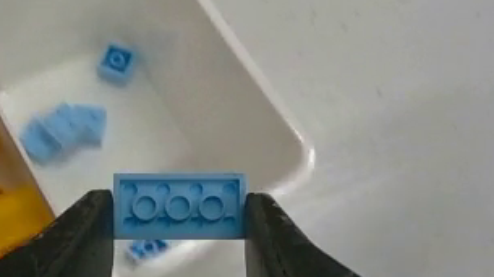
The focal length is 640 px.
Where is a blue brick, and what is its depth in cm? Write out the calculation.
Location: (169, 206)
Endpoints: (179, 174), (179, 238)
Apparent size = 238 − 174 = 64 px
Physical size ≈ 1.5 cm
Depth = focal length × physical size ÷ apparent size = 640 × 1.5 ÷ 64 = 15.0 cm
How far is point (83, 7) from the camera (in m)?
0.297
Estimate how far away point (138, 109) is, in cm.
32.3
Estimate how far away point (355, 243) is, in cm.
31.6
